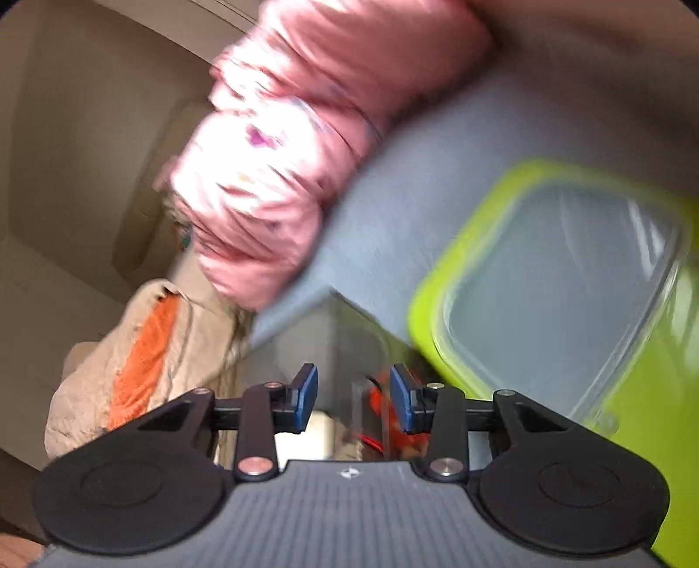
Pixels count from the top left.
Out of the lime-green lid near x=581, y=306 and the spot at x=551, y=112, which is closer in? The lime-green lid near x=581, y=306.
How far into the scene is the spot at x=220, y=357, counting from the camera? 96.7cm.
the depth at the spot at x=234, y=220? 55.4cm.
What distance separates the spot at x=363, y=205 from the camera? 58.2cm.
